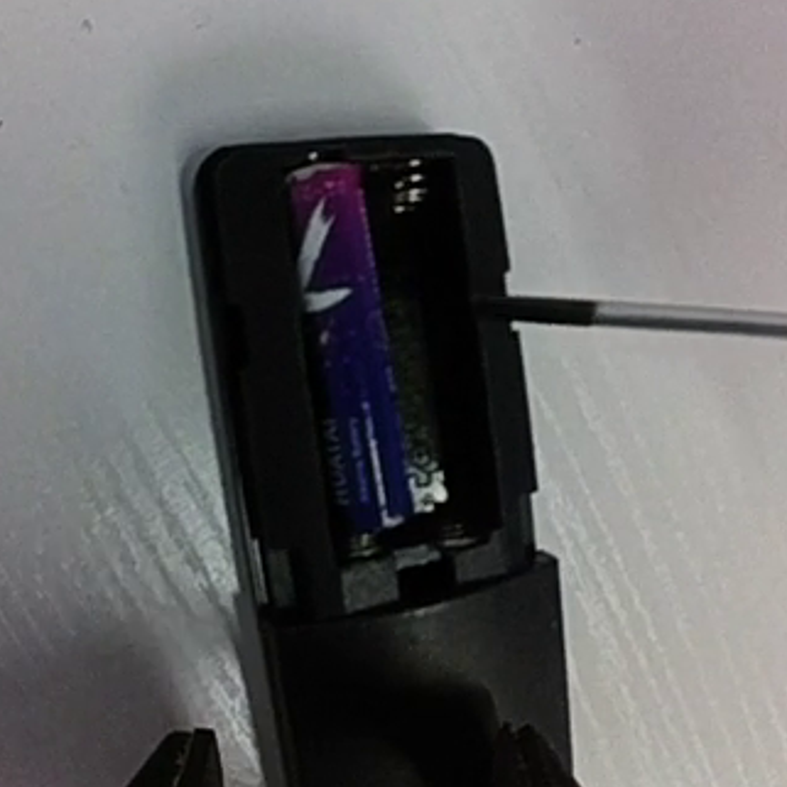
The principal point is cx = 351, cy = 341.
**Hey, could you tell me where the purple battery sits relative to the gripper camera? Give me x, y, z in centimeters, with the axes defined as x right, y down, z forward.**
-0.1, 0.2, 9.4

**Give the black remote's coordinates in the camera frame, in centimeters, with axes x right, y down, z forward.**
0.7, 3.9, 9.5

